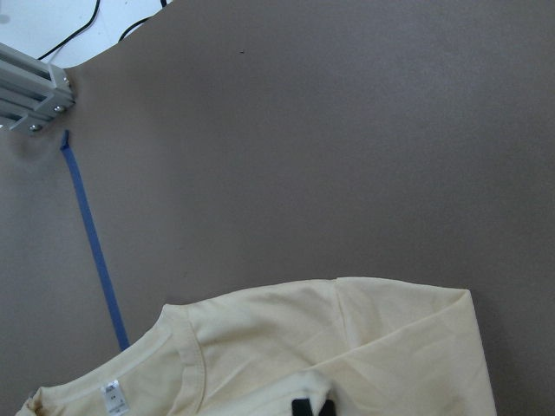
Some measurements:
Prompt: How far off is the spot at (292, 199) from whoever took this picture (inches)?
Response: 10.9 inches

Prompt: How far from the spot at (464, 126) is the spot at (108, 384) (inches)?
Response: 12.6 inches

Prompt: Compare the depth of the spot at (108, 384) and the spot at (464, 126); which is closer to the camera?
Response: the spot at (464, 126)

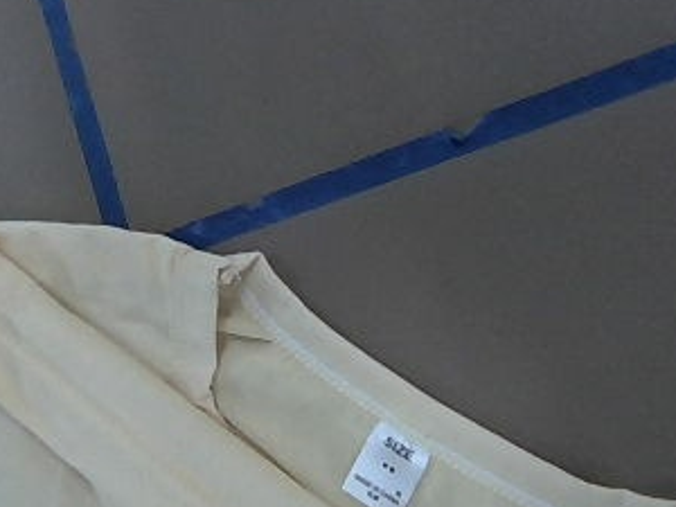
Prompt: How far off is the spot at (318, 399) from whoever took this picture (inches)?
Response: 13.3 inches

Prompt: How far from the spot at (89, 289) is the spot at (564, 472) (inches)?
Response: 6.7 inches

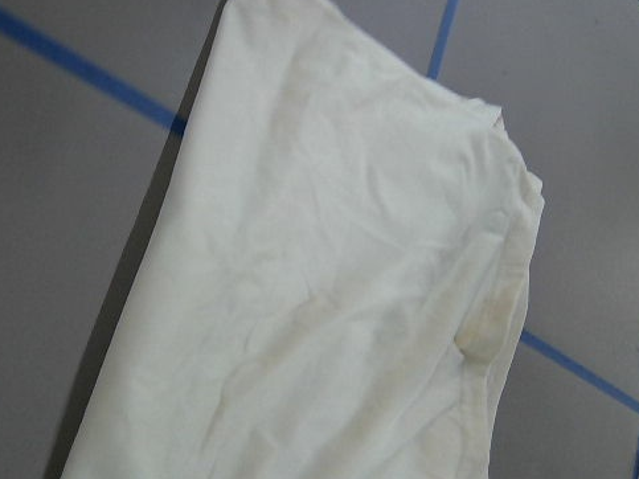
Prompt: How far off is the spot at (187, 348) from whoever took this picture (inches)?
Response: 11.2 inches

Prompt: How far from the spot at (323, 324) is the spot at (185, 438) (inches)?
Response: 3.7 inches

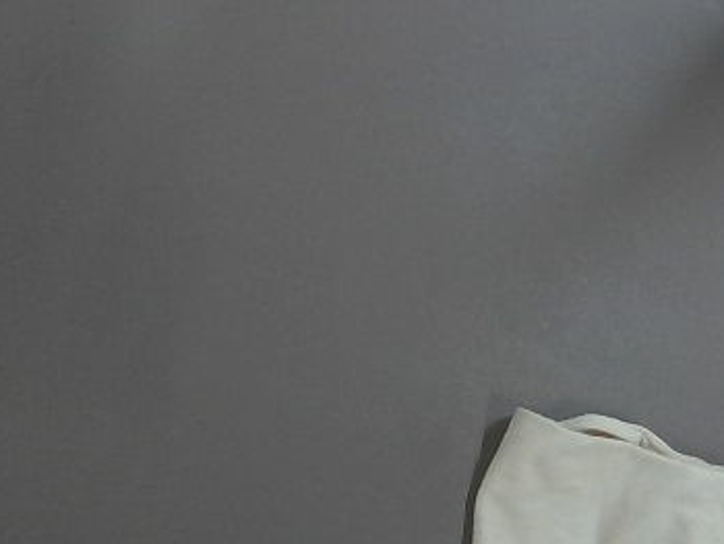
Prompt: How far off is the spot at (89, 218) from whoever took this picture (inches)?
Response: 13.0 inches

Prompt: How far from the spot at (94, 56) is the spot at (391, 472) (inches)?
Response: 7.2 inches

